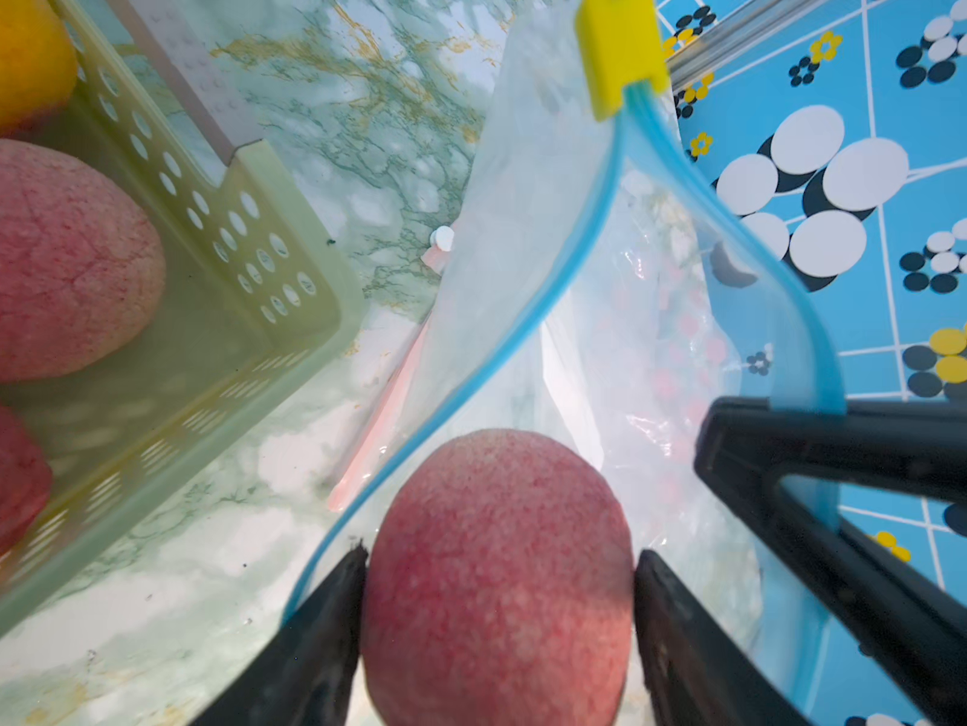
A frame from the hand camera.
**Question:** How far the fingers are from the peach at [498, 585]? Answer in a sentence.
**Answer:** The gap from the gripper tips to the peach at [498, 585] is around 1.1in.

